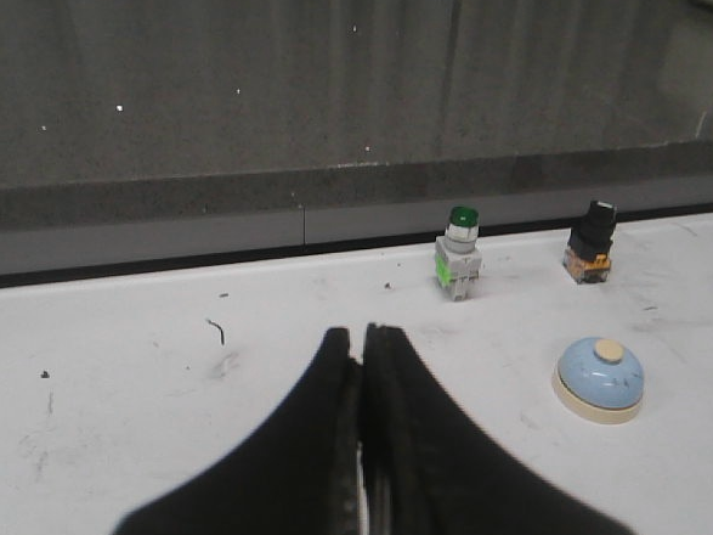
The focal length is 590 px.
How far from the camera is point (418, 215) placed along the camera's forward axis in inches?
23.06

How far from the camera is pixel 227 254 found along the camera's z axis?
1.857 ft

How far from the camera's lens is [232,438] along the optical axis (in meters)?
0.405

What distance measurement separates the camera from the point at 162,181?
19.50 inches

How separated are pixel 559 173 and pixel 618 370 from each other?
0.231 metres

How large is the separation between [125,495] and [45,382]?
12.1 centimetres

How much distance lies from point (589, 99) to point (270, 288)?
43.6 cm

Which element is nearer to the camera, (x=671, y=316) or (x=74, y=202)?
(x=74, y=202)

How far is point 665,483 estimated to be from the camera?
388mm

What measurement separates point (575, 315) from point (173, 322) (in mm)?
341

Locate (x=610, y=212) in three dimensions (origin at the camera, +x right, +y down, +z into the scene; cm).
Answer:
(22.4, -4.9, 52.2)

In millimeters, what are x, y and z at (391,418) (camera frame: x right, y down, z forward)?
(5, 22, 87)

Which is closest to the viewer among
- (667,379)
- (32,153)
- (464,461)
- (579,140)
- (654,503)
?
(464,461)

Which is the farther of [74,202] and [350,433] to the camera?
[74,202]

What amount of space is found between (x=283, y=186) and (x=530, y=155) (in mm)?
235

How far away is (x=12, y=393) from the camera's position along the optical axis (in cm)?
42.8

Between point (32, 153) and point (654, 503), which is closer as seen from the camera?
point (654, 503)

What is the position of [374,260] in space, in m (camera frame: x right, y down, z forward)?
(0.018, -0.007, 0.575)

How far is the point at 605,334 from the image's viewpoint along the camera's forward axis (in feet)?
1.641

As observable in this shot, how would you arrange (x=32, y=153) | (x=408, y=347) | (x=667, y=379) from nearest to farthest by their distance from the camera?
(x=408, y=347)
(x=667, y=379)
(x=32, y=153)

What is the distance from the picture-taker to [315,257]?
576mm

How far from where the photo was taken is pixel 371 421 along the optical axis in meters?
0.101

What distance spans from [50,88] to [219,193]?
27.5cm
